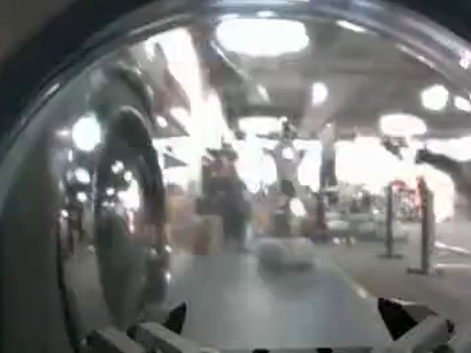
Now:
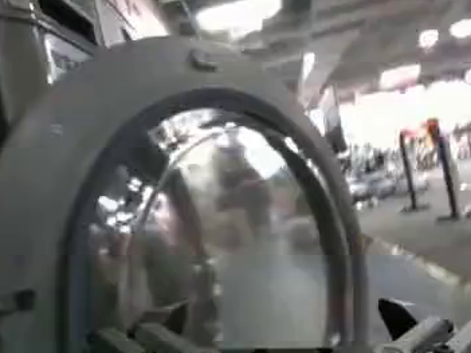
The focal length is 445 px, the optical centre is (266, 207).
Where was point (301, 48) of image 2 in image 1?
[313, 80]
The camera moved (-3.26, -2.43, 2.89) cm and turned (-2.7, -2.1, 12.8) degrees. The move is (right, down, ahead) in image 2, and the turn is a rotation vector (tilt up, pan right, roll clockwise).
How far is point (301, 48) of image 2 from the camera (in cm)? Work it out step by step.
In image 1: (313, 80)
Lens distortion: small
Without the rotation = (313, 80) rotated by (2.7, 2.1, -12.8) degrees = (298, 47)
Shift in x = 298 - 301 = -3 px, too small to triangulate
Depth by eye ≈ 695.8 cm
